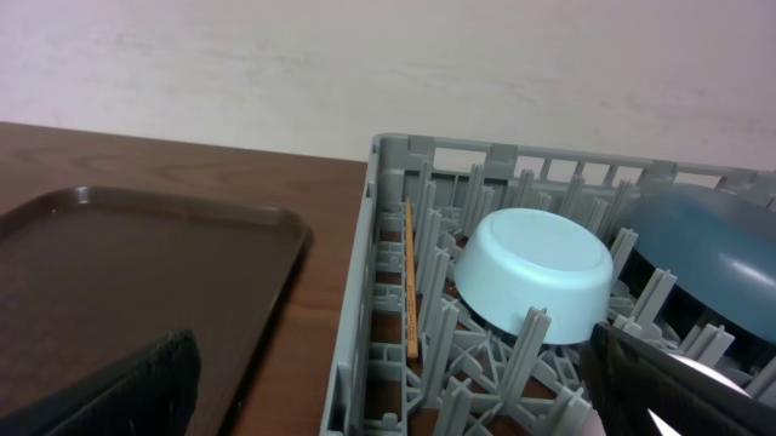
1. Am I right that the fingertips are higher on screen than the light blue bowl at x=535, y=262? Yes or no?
No
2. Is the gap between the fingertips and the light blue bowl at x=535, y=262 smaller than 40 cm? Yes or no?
Yes
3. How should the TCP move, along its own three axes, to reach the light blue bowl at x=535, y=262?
Right: 10.0 cm; down: 6.6 cm; forward: 15.5 cm
